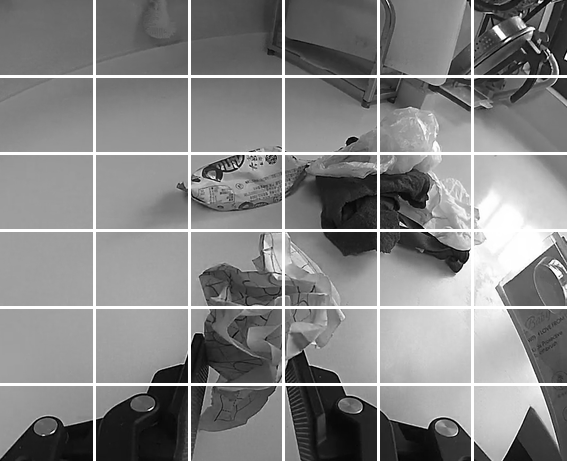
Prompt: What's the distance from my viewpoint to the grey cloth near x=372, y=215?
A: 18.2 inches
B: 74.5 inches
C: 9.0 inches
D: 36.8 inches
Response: C

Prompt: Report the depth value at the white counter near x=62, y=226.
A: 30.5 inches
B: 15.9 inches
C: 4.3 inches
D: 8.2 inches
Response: D

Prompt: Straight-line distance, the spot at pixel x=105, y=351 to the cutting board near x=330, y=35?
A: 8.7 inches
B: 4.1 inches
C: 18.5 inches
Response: C

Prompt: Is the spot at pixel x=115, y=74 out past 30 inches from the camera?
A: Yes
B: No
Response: B

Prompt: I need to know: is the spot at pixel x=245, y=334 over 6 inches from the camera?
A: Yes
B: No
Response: B

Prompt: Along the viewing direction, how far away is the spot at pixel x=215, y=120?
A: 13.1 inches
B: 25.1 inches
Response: A

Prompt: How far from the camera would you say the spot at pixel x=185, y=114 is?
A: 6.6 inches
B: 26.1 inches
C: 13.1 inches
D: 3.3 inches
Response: C

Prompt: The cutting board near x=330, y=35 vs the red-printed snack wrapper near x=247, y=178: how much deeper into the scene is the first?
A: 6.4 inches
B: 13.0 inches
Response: A

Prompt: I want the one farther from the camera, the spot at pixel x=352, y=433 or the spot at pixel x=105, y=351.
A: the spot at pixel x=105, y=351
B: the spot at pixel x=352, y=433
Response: A

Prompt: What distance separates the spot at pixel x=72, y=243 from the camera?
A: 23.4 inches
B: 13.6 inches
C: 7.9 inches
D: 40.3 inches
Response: C

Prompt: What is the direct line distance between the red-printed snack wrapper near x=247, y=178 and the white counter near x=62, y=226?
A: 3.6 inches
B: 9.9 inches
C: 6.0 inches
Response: C

